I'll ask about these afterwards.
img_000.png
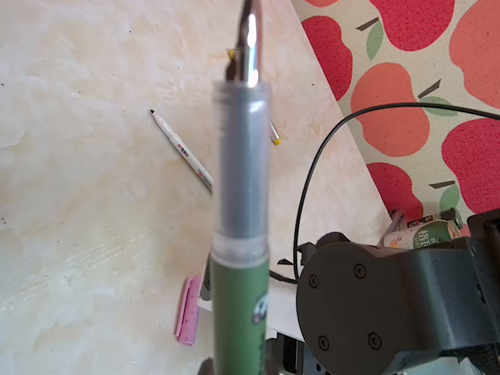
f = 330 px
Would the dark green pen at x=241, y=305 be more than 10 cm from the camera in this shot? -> no
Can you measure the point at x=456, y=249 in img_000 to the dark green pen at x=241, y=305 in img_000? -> ~13.7 cm
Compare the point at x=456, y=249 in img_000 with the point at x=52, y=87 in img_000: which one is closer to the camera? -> the point at x=456, y=249 in img_000
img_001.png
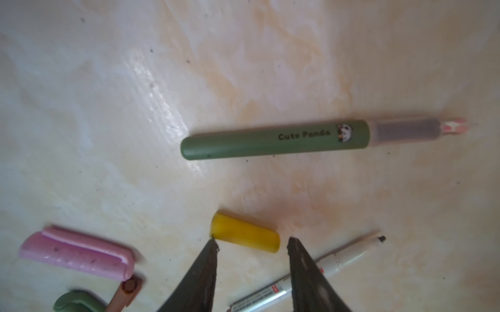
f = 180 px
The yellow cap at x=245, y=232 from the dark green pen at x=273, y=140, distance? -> ~5.7 cm
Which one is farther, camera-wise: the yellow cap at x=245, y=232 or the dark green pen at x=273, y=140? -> the yellow cap
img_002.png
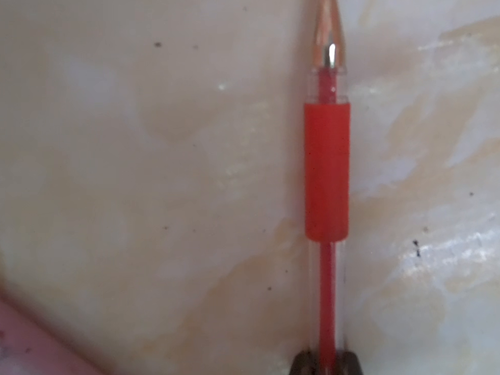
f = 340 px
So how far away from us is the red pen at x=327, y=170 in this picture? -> ~7.5 cm
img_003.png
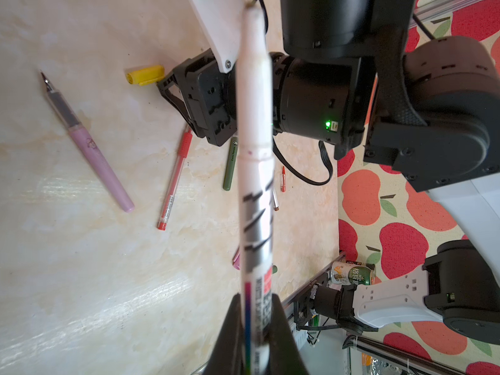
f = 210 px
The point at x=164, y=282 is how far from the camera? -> ~24.7 cm
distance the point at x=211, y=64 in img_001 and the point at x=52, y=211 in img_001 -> ~12.3 cm
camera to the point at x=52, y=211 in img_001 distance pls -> ~10.1 cm
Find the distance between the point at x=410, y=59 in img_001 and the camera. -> ~7.0 cm
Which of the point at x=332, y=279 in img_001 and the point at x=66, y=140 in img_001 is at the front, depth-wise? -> the point at x=66, y=140 in img_001
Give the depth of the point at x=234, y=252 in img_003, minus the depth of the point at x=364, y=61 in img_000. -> -37.6 cm
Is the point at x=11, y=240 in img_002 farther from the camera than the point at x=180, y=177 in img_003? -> no
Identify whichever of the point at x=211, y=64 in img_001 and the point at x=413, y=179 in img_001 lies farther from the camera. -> the point at x=413, y=179 in img_001
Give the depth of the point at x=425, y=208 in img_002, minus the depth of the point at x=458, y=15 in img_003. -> -52.5 cm
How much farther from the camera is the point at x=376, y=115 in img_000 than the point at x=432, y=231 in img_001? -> 61.8 cm
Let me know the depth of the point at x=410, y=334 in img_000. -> ~13.5 cm
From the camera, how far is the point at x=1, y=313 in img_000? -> ~20.8 cm
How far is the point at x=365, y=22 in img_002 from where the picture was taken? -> ~7.1 cm
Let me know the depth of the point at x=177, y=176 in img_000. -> ~34.3 cm
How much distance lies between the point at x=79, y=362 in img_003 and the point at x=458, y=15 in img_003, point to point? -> ~107.0 cm
